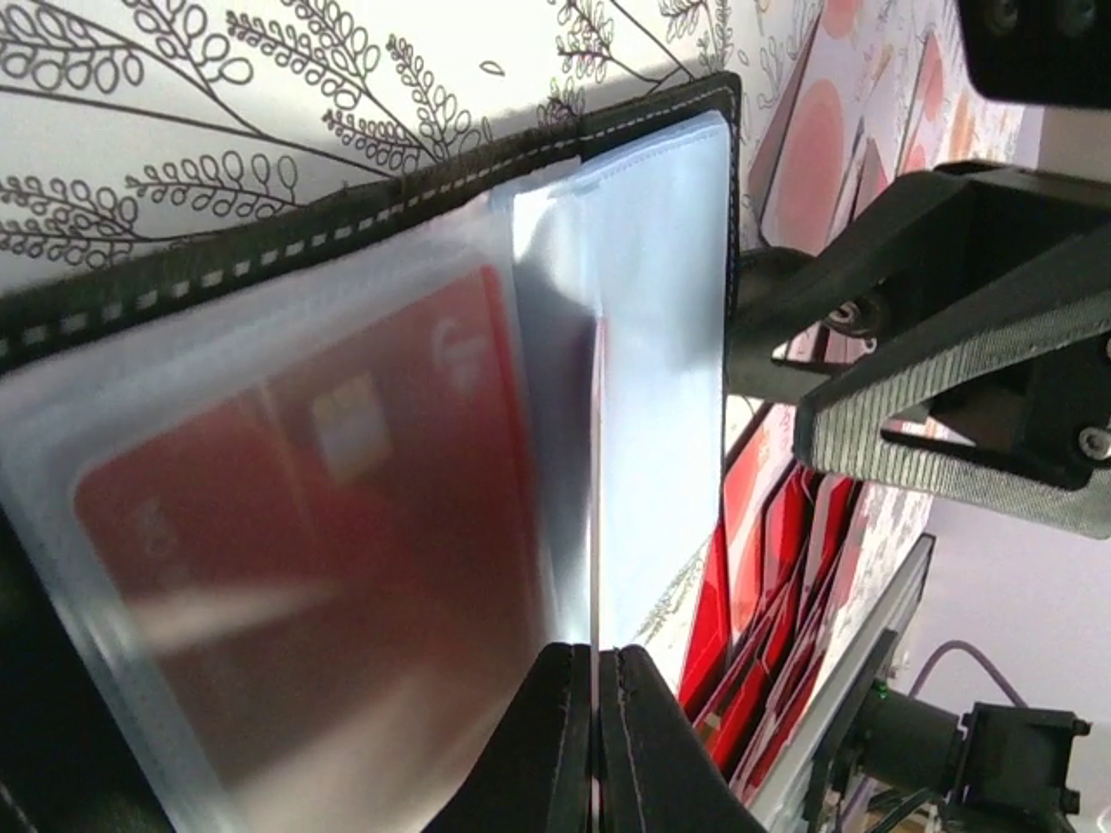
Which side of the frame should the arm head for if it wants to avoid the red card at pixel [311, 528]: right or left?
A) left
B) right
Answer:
B
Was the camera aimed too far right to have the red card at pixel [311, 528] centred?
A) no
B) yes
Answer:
B
